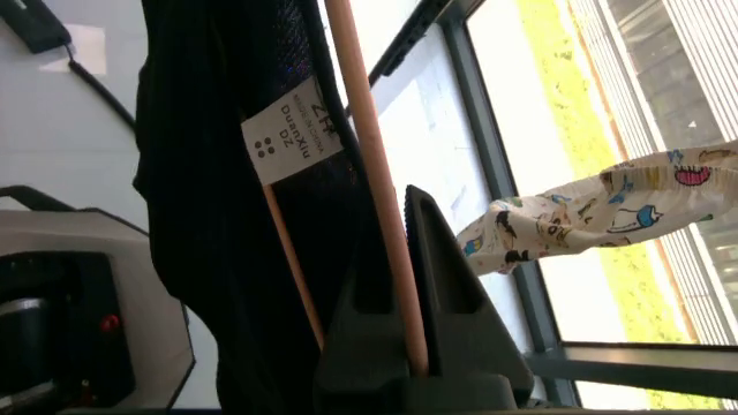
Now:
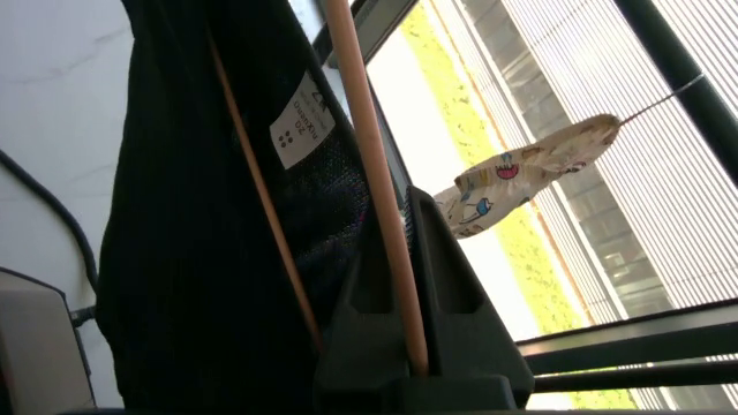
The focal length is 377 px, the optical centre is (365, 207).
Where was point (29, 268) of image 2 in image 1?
[143, 219]
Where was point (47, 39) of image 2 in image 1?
out of view
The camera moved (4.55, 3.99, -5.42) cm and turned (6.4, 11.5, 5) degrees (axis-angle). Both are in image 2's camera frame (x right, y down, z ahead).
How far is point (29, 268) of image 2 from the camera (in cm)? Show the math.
Match in image 1: (143, 219)
Lens distortion: small
With the camera's turn undone = (143, 219) rotated by (-6.4, -11.5, -5) degrees = (26, 293)
Parallax in y = 293 - 268 = 25 px
Pixels from centre = 293 - 207 = 86 px
Depth = (focal length × move down - pixels from centre × move ahead) / parallax = (377 × 3.99 - 86 × (-5.42)) / 25 = (1504.23 - (-466.12)) / 25 = 1970.35 / 25 = 78.8 cm
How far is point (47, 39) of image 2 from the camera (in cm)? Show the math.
Match in image 1: out of view, so can't triangulate
Estimated depth ≈ 96.8 cm
